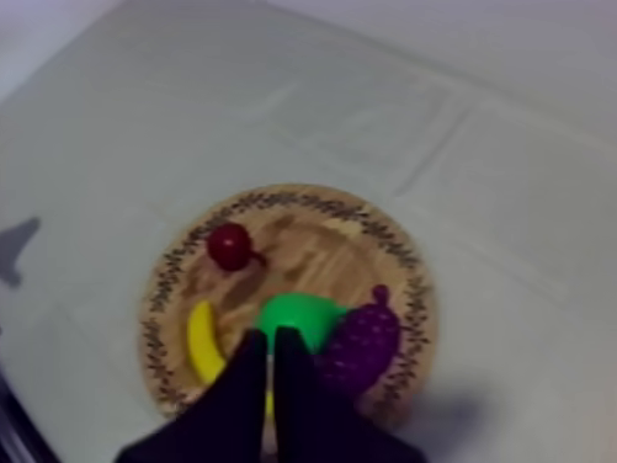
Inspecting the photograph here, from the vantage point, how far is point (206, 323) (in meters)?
0.453

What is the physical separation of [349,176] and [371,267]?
11.8cm

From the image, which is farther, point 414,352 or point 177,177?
point 177,177

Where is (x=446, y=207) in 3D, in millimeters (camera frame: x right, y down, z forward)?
(150, -26, 508)

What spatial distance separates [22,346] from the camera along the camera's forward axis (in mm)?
501

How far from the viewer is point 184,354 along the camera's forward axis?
45.9 centimetres

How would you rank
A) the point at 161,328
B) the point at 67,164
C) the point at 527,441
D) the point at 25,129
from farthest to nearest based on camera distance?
the point at 25,129, the point at 67,164, the point at 161,328, the point at 527,441

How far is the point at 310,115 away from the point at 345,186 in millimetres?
119

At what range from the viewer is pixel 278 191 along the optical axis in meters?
0.536

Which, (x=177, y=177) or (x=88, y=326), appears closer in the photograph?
(x=88, y=326)

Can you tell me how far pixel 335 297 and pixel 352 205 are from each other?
0.104 meters

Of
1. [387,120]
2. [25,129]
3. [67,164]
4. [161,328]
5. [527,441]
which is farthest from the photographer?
[25,129]

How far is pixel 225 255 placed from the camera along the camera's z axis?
1.561ft

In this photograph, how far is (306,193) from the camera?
52.9 cm

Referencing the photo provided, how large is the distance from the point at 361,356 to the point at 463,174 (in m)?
0.254

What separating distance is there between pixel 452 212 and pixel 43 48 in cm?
80.6

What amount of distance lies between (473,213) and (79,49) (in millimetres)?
729

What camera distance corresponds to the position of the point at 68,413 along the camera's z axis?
1.478 ft

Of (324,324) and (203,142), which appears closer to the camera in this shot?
(324,324)

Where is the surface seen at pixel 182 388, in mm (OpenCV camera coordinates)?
(-122, 154, 442)

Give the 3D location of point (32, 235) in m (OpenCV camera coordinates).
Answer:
(-0.377, 0.006, 0.579)

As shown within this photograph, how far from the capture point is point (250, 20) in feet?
2.348

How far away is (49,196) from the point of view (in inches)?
23.88
